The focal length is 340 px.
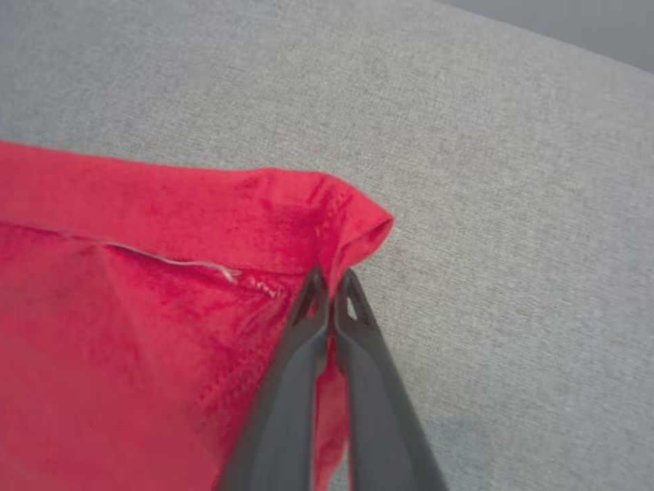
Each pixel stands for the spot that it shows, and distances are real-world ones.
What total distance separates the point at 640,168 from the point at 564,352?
124 mm

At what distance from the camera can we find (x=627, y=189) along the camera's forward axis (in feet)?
0.639

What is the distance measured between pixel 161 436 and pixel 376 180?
15.8 cm

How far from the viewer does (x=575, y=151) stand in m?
0.200

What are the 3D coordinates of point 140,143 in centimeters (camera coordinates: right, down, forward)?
(-10.9, -5.9, 19.2)

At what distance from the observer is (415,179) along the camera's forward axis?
0.626 ft

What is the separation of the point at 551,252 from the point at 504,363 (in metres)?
0.065

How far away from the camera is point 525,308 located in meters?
0.176

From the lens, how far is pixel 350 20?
224 mm

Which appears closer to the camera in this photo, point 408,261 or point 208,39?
point 408,261

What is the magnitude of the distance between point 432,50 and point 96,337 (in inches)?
10.07

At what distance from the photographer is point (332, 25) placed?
0.221 m

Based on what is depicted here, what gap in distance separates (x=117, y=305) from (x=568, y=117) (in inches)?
10.96

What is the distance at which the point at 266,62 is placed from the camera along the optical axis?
20.9cm

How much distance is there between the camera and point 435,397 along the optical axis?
166 millimetres

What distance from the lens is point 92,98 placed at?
199 mm

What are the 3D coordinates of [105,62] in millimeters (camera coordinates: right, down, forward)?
(-141, -117, 206)

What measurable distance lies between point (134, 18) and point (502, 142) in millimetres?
250

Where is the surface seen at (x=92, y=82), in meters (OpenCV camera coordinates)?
(-0.147, -0.102, 0.202)

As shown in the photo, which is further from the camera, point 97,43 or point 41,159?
point 97,43
